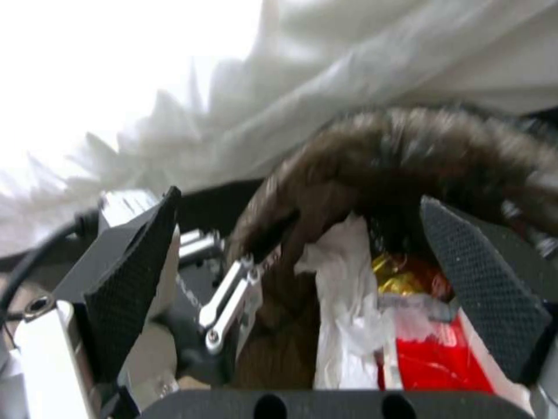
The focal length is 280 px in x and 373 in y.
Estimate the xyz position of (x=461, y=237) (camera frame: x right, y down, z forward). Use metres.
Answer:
(0.062, 0.007, 0.096)

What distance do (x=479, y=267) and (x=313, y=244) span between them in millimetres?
200

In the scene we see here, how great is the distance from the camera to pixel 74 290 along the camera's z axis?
2.87 inches

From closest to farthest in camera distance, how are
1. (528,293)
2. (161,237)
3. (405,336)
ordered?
(528,293) → (161,237) → (405,336)

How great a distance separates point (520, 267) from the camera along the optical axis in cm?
7.7

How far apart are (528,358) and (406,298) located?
202mm

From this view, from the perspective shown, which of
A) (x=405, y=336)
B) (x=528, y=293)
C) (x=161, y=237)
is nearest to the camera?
(x=528, y=293)

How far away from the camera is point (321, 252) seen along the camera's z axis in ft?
0.928

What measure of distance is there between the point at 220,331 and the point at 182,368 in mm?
28

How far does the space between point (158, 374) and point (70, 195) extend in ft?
0.499

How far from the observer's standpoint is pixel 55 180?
0.731 ft

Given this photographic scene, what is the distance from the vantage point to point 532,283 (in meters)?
0.073

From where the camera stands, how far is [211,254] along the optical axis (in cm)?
20.8

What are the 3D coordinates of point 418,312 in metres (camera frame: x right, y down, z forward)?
(0.126, 0.069, 0.257)

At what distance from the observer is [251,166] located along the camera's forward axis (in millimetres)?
225

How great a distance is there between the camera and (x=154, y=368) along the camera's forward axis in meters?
0.151

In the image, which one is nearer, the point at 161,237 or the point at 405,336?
the point at 161,237

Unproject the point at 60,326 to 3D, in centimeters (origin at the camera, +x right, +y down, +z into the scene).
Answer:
(-5.1, 2.0, 6.5)

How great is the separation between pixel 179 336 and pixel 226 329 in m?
0.027

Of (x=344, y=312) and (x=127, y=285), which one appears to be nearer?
(x=127, y=285)

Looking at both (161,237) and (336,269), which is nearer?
(161,237)

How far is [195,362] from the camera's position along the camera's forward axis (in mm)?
167

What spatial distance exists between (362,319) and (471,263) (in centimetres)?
17.7
